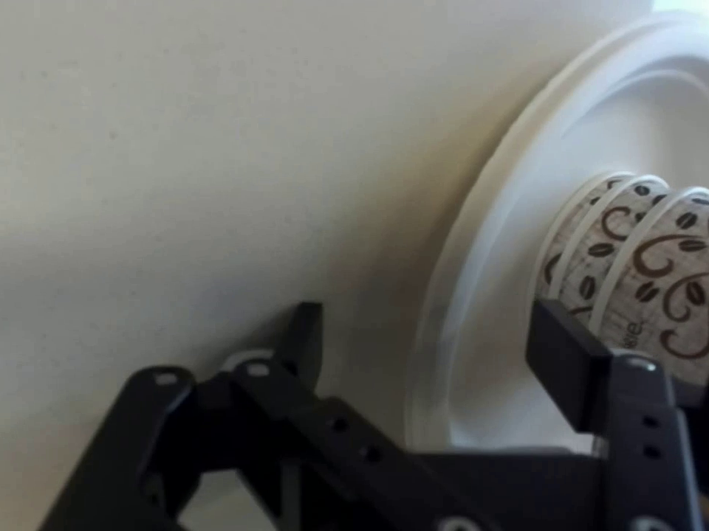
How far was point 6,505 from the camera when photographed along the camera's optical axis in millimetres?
124

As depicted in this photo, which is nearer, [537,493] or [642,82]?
[537,493]

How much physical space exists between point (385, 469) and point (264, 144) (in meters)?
0.084

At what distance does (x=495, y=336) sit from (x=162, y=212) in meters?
0.146

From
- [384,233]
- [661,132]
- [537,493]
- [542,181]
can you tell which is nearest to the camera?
[537,493]

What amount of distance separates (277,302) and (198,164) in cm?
4.6

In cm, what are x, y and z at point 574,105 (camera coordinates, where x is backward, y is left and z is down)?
(-17.0, -6.7, -4.9)

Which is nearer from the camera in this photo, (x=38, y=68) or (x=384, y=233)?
(x=38, y=68)

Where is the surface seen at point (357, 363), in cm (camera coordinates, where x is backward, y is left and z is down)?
(-18.1, -0.1, 3.3)

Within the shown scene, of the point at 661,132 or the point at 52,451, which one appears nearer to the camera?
the point at 52,451

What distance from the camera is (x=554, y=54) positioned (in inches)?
7.29

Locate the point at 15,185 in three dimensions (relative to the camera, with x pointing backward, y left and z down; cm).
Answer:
(-10.4, 6.7, -1.6)

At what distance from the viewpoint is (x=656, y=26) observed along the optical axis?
186 millimetres

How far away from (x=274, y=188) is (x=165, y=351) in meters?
0.051

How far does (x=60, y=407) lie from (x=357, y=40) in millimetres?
116

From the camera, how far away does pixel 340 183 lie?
151 millimetres

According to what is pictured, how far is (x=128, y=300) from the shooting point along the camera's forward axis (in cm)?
12.6

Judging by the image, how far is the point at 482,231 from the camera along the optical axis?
0.536 ft

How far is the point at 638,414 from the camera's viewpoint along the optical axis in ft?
0.325

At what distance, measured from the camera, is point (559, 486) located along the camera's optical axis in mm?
89

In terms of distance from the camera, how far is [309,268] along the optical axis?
0.510 ft

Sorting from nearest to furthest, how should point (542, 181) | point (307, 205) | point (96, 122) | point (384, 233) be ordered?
point (96, 122)
point (307, 205)
point (384, 233)
point (542, 181)

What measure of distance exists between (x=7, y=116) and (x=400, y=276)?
0.388ft
